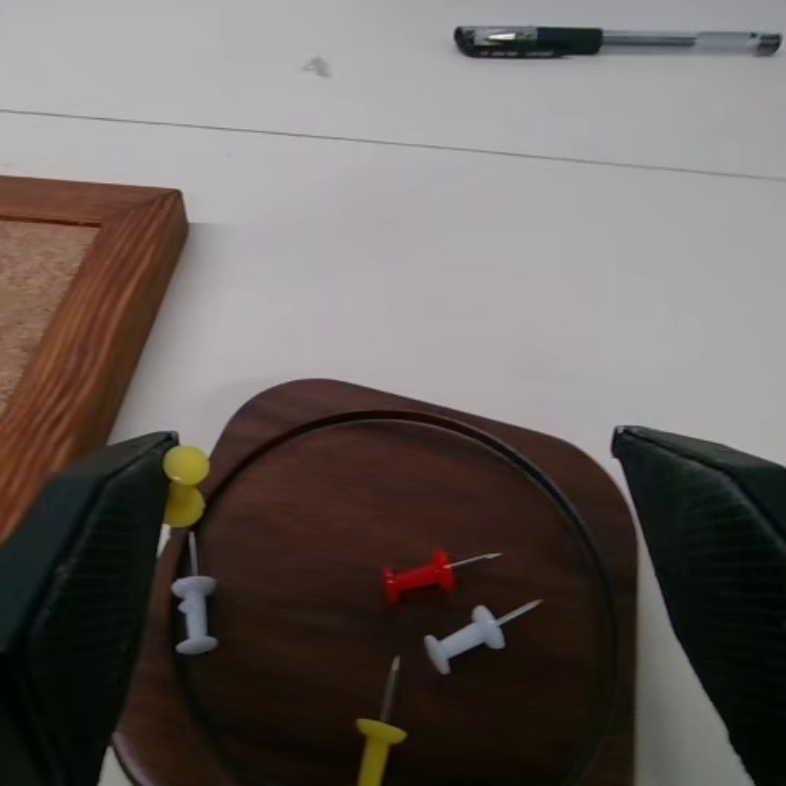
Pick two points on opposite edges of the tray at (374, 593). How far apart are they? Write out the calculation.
Real size ≈ 7.0 cm
Edge pixels: (374, 390), (374, 718)
Apparent size = 718 − 390 = 328 px
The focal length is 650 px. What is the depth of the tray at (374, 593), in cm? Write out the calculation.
Distance from the camera = focal length × real size / apparent size = 650 × 7.0 / 328 = 13.9 cm
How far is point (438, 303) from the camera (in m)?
0.187
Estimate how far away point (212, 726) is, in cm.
11.0
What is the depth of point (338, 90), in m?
0.263
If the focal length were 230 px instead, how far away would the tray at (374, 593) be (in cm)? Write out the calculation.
Distance from the camera = focal length × real size / apparent size = 230 × 7.0 / 328 = 4.9 cm
